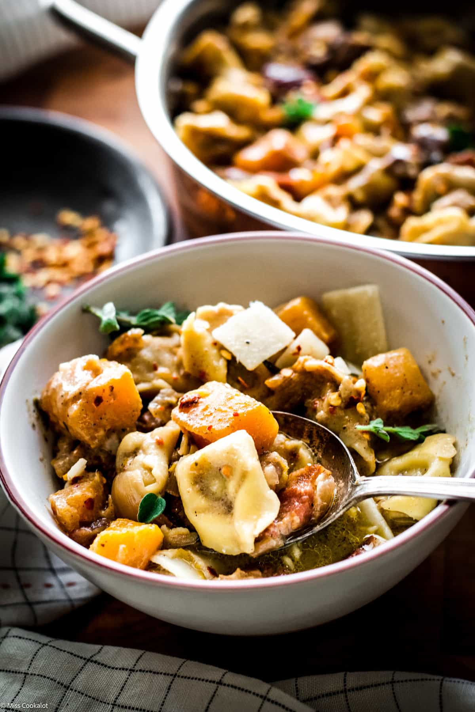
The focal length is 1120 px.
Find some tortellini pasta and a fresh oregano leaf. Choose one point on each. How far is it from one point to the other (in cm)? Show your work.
Tortellini pasta: at (227, 494), depth ≈ 33.5 cm
Fresh oregano leaf: at (399, 430), depth ≈ 36.6 cm
Offset in the image plane ≈ 5.9 cm
Depth offset = 36.6 − 33.5 = 3.1 cm
Total distance = √(offset in the image plane² + depth offset²) = √(5.9² + 3.1²) = 6.7 cm
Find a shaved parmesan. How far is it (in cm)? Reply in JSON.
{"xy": [254, 334], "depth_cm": 38.1}
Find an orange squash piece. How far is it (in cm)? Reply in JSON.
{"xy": [224, 415], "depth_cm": 34.7}
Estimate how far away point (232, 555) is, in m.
0.344
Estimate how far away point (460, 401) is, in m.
0.371
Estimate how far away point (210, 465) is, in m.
0.338
